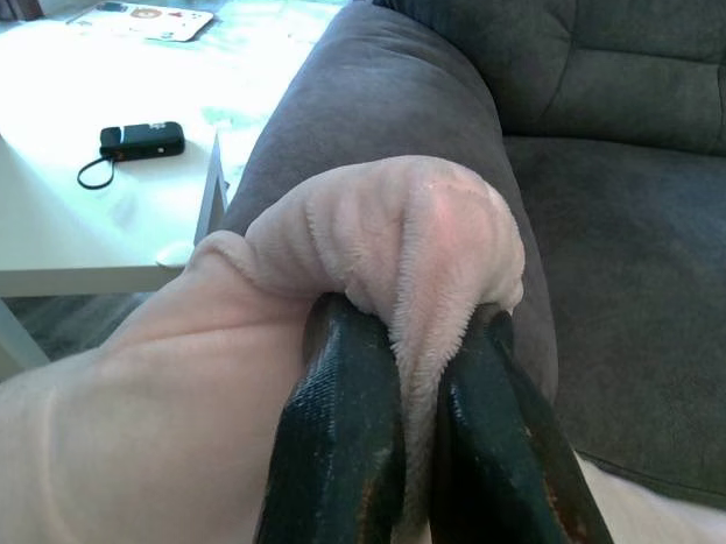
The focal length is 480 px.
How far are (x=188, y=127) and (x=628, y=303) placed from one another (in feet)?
2.33

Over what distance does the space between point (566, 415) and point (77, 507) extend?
0.37 m

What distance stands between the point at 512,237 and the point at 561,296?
39.9cm

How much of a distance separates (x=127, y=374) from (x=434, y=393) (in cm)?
7.9

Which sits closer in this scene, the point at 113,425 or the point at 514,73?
the point at 113,425

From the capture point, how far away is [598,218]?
53.1 cm

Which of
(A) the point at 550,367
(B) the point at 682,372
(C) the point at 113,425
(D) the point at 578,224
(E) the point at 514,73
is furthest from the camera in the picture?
(E) the point at 514,73

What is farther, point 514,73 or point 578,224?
point 514,73

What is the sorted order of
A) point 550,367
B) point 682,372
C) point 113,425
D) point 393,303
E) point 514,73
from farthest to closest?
point 514,73, point 682,372, point 550,367, point 113,425, point 393,303

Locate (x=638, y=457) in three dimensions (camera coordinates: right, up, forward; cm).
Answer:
(22.8, -15.4, 38.6)

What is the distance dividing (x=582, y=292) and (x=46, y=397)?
445 mm

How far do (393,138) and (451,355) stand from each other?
33.4 cm

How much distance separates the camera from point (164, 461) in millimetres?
103

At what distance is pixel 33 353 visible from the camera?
0.72 meters

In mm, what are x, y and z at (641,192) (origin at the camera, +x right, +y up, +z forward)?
(344, 98, 575)

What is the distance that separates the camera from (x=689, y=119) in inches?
26.68

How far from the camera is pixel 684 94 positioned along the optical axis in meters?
0.66

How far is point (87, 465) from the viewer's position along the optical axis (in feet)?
0.34

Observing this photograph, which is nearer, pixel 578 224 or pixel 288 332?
pixel 288 332

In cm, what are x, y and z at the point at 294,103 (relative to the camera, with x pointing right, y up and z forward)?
(-6.4, 15.6, 43.3)

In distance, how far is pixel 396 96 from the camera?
17.18 inches

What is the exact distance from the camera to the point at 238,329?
112 millimetres

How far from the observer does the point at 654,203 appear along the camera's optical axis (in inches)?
21.94
